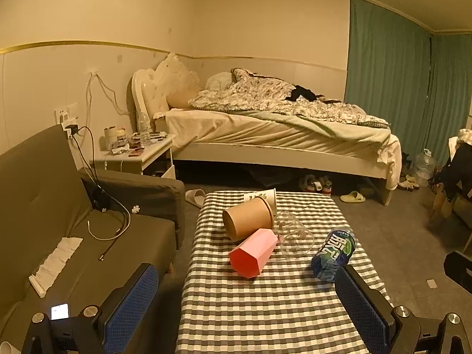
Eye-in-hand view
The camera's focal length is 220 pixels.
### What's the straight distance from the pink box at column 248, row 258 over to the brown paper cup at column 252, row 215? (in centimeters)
10.5 centimeters

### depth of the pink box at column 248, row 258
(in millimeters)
367 millimeters

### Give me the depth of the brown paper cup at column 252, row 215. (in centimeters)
44.4 centimeters

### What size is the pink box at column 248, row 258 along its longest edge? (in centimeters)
10.5 centimeters

